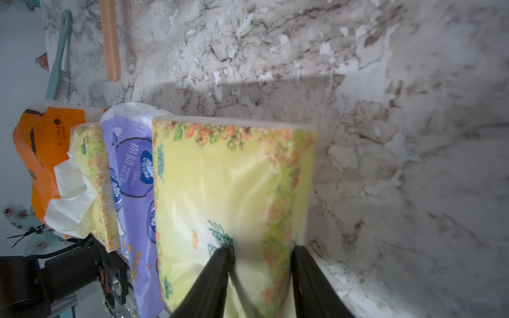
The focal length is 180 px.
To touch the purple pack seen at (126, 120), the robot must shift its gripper 9.9 centimetres to the left, 5.1 centimetres up and 6.8 centimetres forward.
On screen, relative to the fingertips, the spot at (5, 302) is lower.
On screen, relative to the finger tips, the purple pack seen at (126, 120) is higher.
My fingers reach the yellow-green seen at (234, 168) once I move 0.9 centimetres to the left, 5.2 centimetres up and 0.1 centimetres forward.
